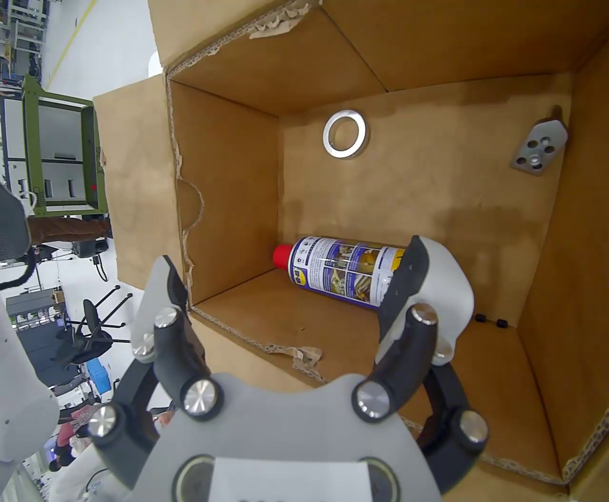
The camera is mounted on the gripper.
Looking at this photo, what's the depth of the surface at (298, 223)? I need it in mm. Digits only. 324
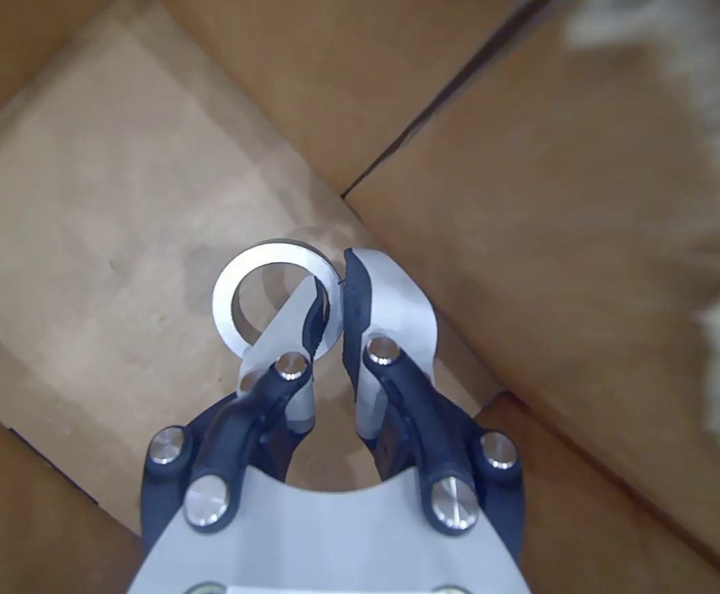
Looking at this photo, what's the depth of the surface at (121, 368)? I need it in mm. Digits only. 160
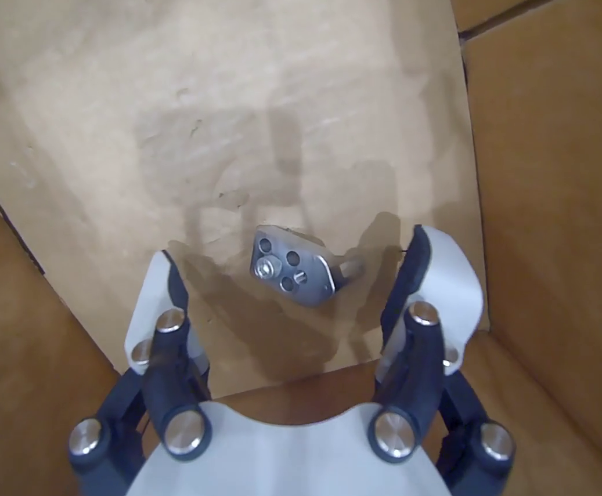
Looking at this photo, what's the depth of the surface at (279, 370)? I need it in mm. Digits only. 165
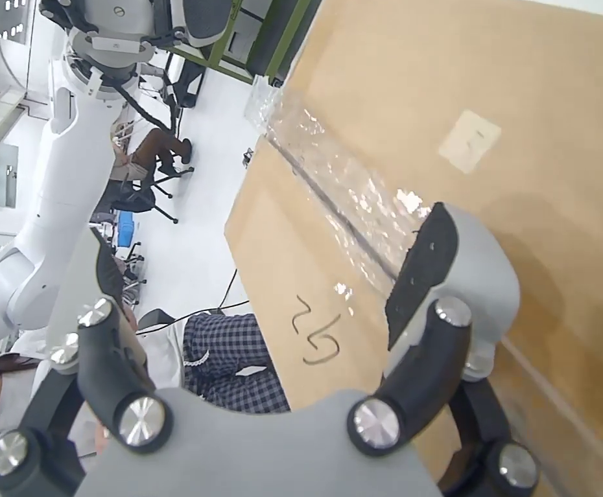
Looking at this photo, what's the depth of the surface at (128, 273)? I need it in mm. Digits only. 3751
